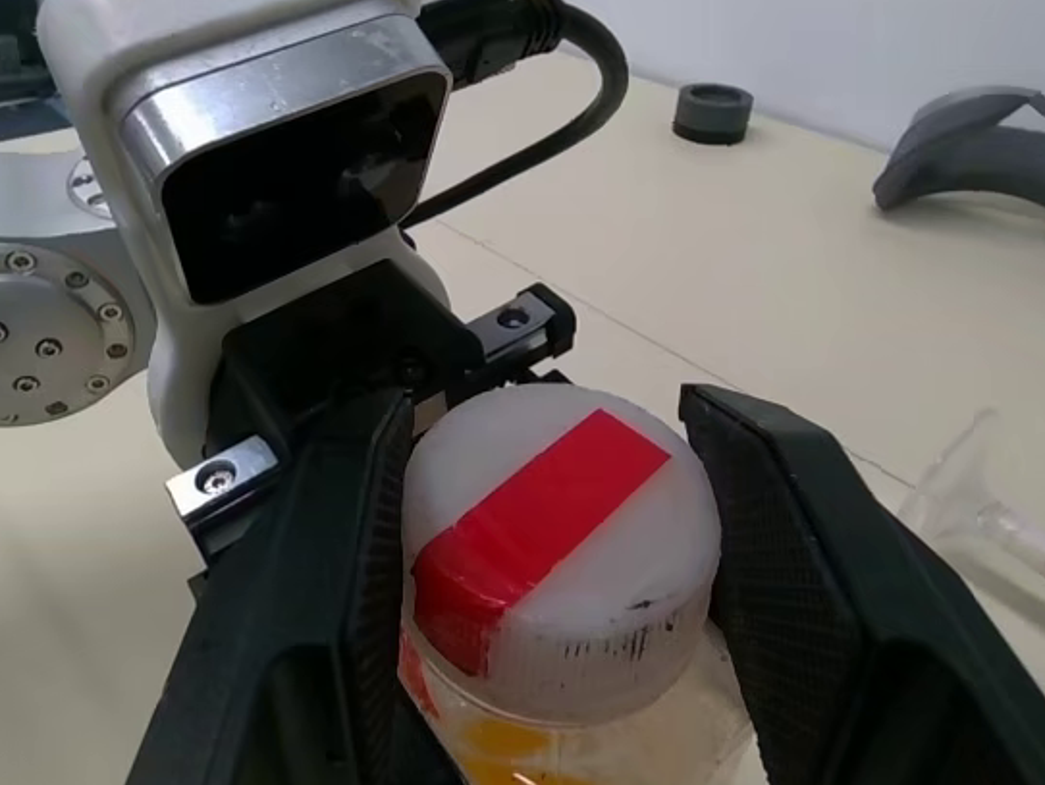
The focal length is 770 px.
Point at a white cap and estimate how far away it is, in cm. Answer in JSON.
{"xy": [563, 521], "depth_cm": 8.5}
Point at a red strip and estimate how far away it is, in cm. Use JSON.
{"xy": [486, 560], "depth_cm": 8.3}
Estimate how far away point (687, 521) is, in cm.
8.6
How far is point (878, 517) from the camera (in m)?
0.07
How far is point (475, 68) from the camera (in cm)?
13.7
